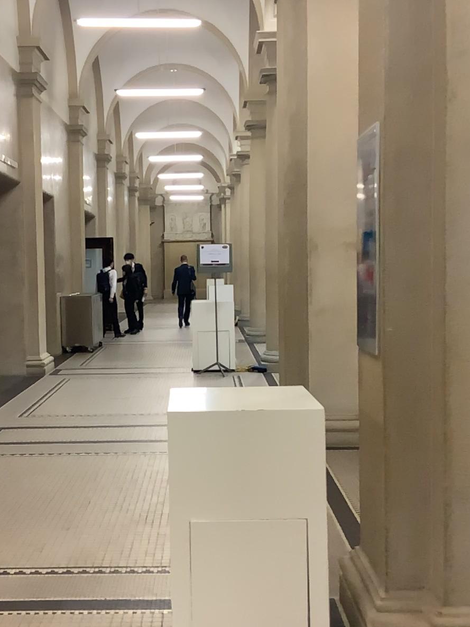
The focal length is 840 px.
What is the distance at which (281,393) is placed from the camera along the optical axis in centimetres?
336

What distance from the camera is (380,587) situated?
10.9 feet

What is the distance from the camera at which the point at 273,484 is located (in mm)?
3216

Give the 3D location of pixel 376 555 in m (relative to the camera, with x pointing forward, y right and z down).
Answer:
(3.42, 0.56, 0.97)

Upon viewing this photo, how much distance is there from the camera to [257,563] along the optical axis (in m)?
3.22

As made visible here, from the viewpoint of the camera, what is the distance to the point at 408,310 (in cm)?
328

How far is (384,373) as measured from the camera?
133 inches

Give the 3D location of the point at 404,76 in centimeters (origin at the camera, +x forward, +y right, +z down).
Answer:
(317, 63, -88)

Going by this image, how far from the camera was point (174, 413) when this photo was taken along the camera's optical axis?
10.8 ft

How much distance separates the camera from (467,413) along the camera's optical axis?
3169 millimetres

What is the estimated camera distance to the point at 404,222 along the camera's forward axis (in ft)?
10.6

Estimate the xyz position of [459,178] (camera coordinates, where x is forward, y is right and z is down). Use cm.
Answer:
(313, 82, -49)
